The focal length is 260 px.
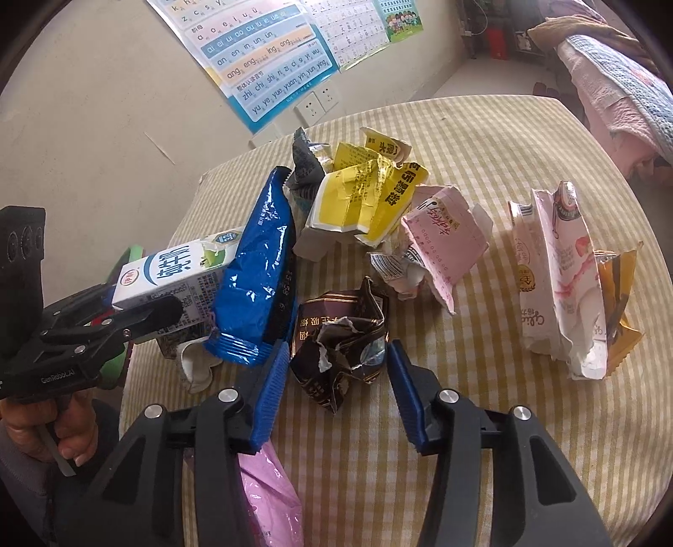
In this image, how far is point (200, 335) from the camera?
0.503ft

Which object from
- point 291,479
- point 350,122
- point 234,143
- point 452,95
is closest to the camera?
point 291,479

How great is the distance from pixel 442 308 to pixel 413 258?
4.4 centimetres

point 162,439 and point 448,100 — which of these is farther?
point 448,100

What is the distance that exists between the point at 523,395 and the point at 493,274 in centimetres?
6.9

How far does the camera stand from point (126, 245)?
0.43 m

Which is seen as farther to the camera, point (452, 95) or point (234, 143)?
point (452, 95)

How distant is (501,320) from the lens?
0.379 ft

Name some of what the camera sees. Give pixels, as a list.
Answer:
- white bag (560, 285)

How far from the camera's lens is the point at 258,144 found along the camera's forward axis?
1.893 feet

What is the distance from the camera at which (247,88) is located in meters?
0.48

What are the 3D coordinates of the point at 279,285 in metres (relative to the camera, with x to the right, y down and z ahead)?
(-0.031, 0.001, 0.136)

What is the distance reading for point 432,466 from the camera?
0.10 meters

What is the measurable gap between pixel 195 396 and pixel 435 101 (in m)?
0.39

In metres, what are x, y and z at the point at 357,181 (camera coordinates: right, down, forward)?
(0.012, -0.059, 0.141)

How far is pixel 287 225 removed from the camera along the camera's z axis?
15.5 cm

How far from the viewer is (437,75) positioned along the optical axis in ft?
3.34

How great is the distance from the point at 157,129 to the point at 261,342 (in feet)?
1.83
